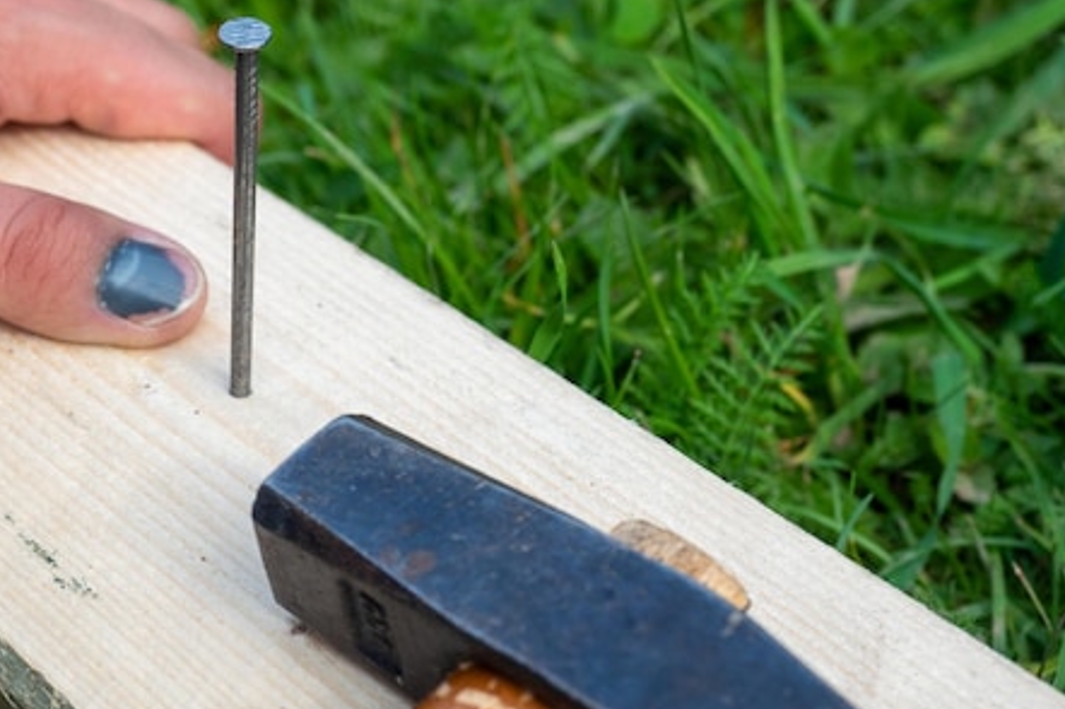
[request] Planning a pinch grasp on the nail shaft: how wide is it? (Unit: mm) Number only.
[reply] 4
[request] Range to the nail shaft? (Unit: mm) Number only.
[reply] 526
